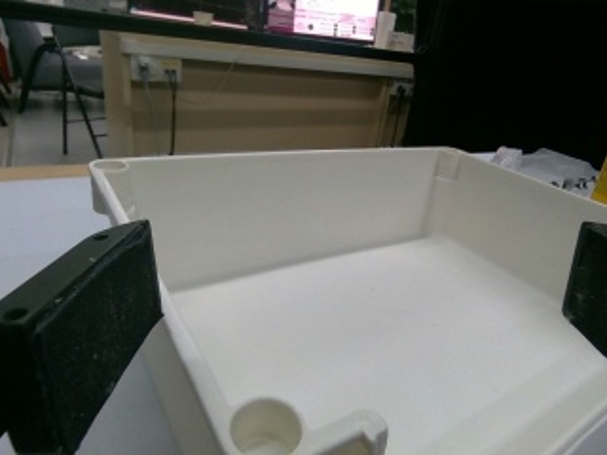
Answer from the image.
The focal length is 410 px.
### The tray at (296, 200) — depth? Give it in mm.
291 mm, roughly.

### Measure the straight-line distance from the tray at (296, 200) to the spot at (243, 78). Give it in mm.
Looks like 1483 mm.

### What's the camera's distance to the spot at (274, 23)? Give it in mm.
Maybe 2105 mm.

### Could you estimate how far the spot at (243, 78) is from the camera? Give it in mm.
It's about 1640 mm away.

### the depth at the spot at (395, 99)? Give it in mm.
It's about 2020 mm away.

### camera to the spot at (450, 266) distance pls
Give it in mm.
330 mm or so.

